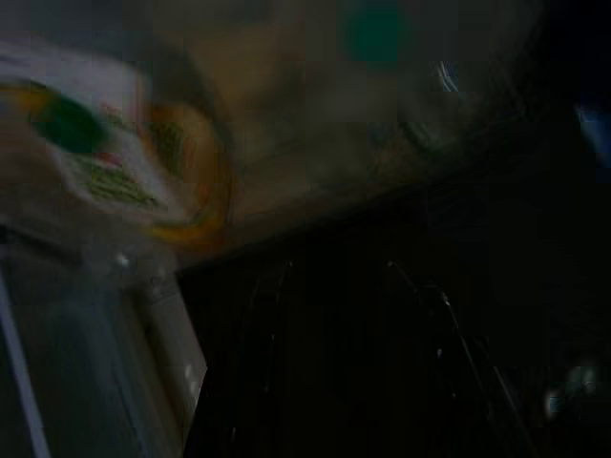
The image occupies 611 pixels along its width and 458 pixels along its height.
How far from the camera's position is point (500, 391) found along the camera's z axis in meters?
0.07

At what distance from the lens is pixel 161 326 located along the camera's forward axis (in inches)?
16.18

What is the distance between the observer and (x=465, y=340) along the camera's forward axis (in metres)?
0.08
